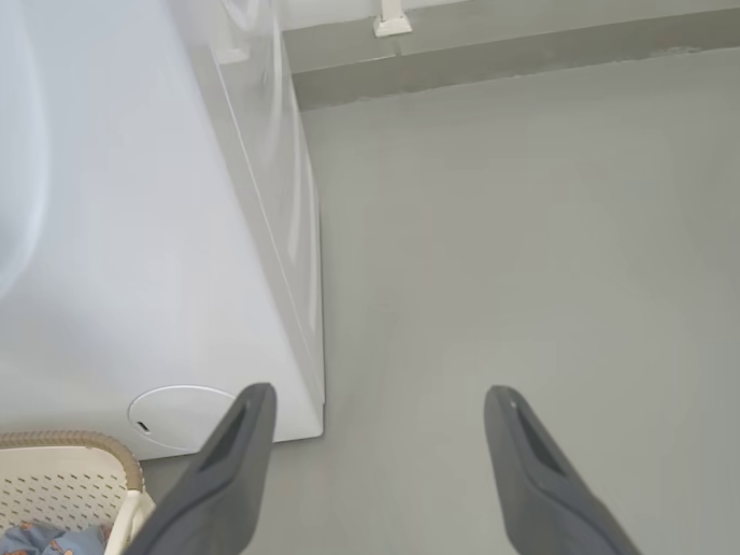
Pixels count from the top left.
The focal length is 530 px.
Find the distance between the surface at 373,69 and the camera. Report lengths in inches. Return JSON.
=> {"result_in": 35.5}
Next, the distance between the surface at 95,284 and the surface at 373,69. Report lengths in inches. Return JSON.
=> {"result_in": 27.3}
Depth of the surface at 11,530 from the viewer? Report lengths in inches. Return JSON.
=> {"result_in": 16.7}
Find the real distance, not the image one, between the surface at 394,77 and the surface at 739,442. Report lengths in inches. Return JSON.
=> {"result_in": 28.4}
How far is the surface at 662,146 from the surface at 11,530? Report lengths in inches. Return JSON.
=> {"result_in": 33.1}
Depth-wise, the surface at 95,284 or the surface at 727,324: which comes first? Return JSON.
=> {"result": "surface at 95,284"}
